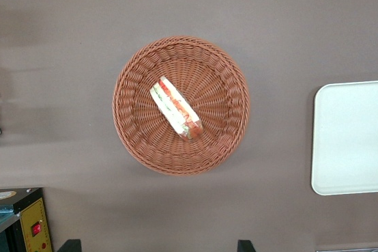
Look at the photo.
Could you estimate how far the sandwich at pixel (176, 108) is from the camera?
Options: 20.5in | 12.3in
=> 20.5in
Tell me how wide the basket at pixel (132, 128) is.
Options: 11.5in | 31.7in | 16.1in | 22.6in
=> 11.5in
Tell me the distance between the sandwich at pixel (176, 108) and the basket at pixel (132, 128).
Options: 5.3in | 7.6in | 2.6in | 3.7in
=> 5.3in
